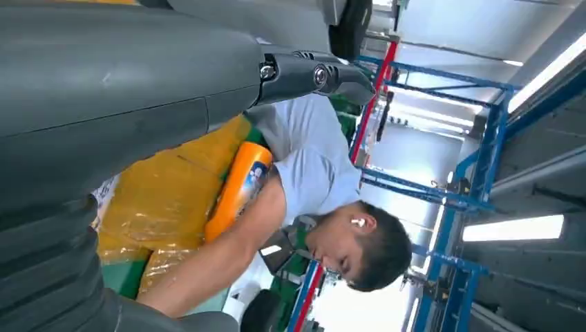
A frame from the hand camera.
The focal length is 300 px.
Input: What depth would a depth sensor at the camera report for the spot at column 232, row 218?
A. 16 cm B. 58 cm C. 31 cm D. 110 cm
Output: B
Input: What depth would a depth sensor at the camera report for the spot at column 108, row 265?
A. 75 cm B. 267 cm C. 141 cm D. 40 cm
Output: D
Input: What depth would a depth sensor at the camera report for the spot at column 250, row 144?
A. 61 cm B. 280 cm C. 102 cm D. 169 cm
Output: A
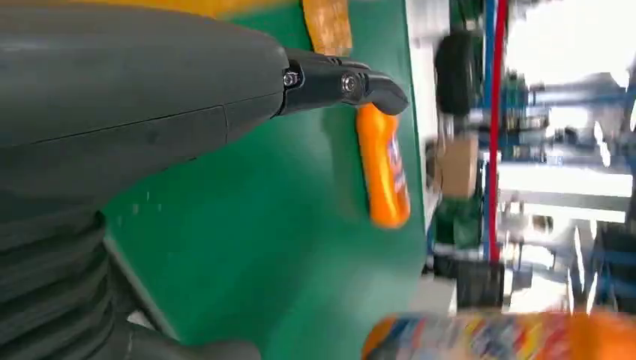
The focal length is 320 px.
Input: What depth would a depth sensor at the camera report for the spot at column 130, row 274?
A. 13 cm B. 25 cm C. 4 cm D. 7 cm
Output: B
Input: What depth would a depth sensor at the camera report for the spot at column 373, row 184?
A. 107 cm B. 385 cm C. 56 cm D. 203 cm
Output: C
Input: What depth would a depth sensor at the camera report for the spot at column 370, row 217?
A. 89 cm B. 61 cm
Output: B
